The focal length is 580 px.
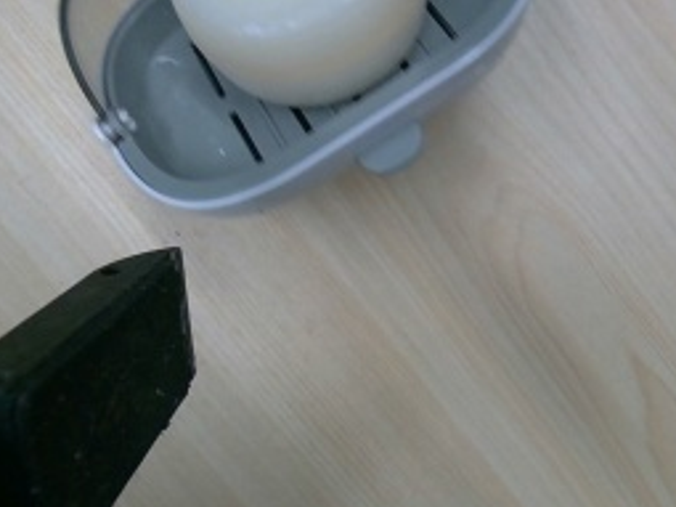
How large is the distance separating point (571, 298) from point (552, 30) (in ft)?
0.329

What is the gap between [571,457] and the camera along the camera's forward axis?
21.5cm

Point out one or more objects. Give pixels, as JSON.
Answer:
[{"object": "dish", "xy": [255, 163]}]

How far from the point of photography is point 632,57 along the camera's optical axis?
0.199 m

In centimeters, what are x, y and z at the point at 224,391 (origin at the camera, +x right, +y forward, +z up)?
(-4.1, 22.0, -5.0)

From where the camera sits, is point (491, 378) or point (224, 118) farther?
point (491, 378)

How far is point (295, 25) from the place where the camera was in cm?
14.0

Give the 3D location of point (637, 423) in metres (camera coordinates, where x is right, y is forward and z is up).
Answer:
(0.116, 0.212, -0.066)

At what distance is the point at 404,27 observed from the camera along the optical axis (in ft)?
0.486

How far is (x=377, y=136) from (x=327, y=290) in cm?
7.6

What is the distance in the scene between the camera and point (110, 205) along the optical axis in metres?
0.216

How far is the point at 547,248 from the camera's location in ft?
0.682

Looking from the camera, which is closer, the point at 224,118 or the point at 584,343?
the point at 224,118

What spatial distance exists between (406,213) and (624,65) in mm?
99

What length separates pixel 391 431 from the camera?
0.218m

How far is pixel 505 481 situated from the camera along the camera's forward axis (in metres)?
0.217

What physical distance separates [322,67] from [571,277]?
0.407 feet

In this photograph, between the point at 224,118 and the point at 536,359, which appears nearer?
the point at 224,118
